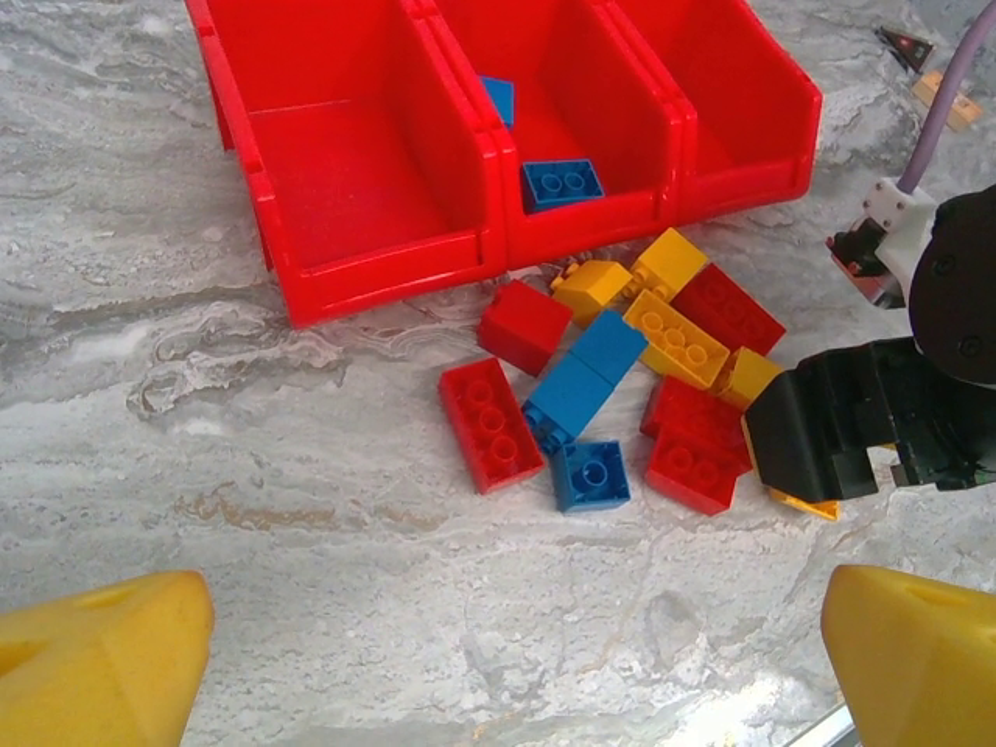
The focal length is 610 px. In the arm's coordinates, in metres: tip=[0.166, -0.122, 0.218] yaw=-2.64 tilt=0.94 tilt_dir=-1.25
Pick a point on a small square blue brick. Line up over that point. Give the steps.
Small square blue brick: pixel (610, 346)
Going straight down, the gripper lands at: (406, 656)
Error right in the image ≈ 0.097 m
Error up in the image ≈ 0.154 m
Image right, in the arm's axes = (cos(yaw), sin(yaw)) = (cos(-2.64), sin(-2.64)) = (-0.877, -0.481)
Image up, in the arm's axes = (-sin(yaw), cos(yaw)) = (0.481, -0.877)
Move = error right * image right + error up * image up = 0.097 * (-0.877, -0.481) + 0.154 * (0.481, -0.877) = (-0.011, -0.182) m
Goal = tip + move = (0.166, -0.122) + (-0.011, -0.182) = (0.155, -0.304) m
Length of the move = sqrt((-0.011)^2 + (-0.182)^2) = 0.182 m
Lined up already (within 0.02 m)? 0.182 >= 0.02, so no
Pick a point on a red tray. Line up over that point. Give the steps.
Red tray: pixel (382, 159)
Going straight down, the gripper lands at: (406, 656)
Error right in the image ≈ -0.037 m
Error up in the image ≈ 0.288 m
Image right, in the arm's axes = (cos(yaw), sin(yaw)) = (cos(-2.64), sin(-2.64)) = (-0.877, -0.481)
Image up, in the arm's axes = (-sin(yaw), cos(yaw)) = (0.481, -0.877)
Move = error right * image right + error up * image up = -0.037 * (-0.877, -0.481) + 0.288 * (0.481, -0.877) = (0.171, -0.235) m
Goal = tip + move = (0.166, -0.122) + (0.171, -0.235) = (0.337, -0.357) m
Length of the move = sqrt(0.171^2 + (-0.235)^2) = 0.291 m
Lined up already (within 0.02 m)? 0.291 >= 0.02, so no
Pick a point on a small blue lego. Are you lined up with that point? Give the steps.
Small blue lego: pixel (500, 86)
Going straight down, the gripper lands at: (406, 656)
Error right in the image ≈ 0.033 m
Error up in the image ≈ 0.335 m
Image right, in the arm's axes = (cos(yaw), sin(yaw)) = (cos(-2.64), sin(-2.64)) = (-0.877, -0.481)
Image up, in the arm's axes = (-sin(yaw), cos(yaw)) = (0.481, -0.877)
Move = error right * image right + error up * image up = 0.033 * (-0.877, -0.481) + 0.335 * (0.481, -0.877) = (0.132, -0.310) m
Goal = tip + move = (0.166, -0.122) + (0.132, -0.310) = (0.298, -0.432) m
Length of the move = sqrt(0.132^2 + (-0.310)^2) = 0.337 m
Lined up (within 0.02 m)? 0.337 >= 0.02, so no
